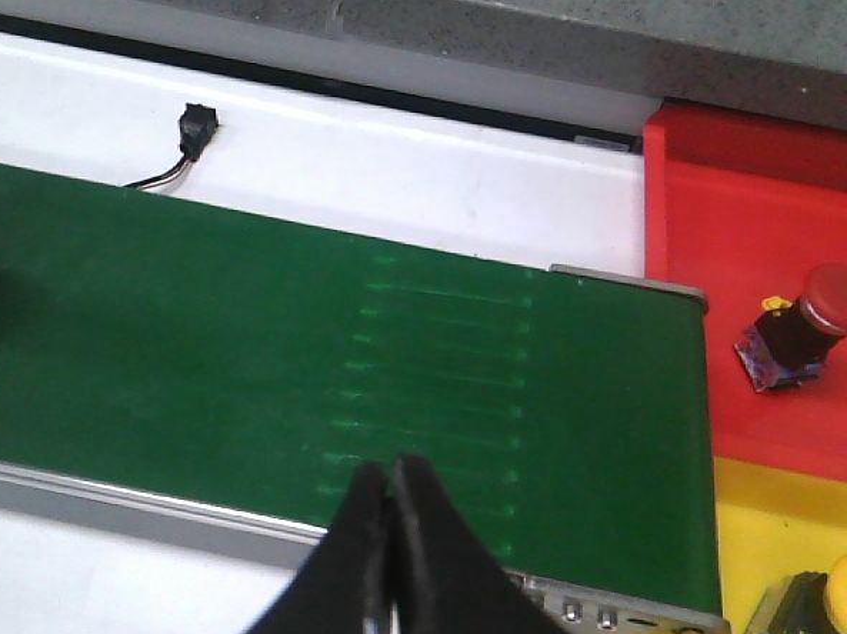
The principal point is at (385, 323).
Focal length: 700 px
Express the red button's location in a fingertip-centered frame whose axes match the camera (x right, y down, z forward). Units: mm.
(212, -51, 230)

